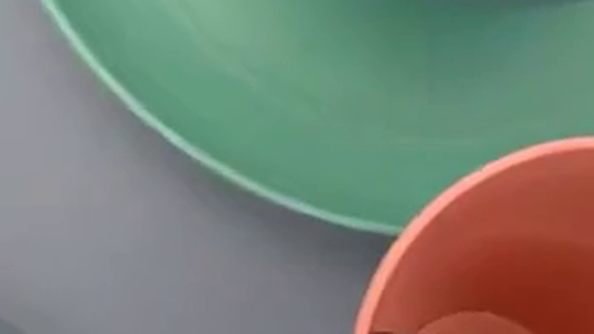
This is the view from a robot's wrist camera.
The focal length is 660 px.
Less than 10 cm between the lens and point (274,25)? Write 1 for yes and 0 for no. 0
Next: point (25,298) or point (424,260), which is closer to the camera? point (424,260)
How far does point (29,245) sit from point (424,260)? 13.4 cm
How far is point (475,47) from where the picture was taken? 21.6 cm
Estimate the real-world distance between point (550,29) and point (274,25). 9.0 cm
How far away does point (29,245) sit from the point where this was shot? 19.8 cm
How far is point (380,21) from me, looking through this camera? 21.4 cm
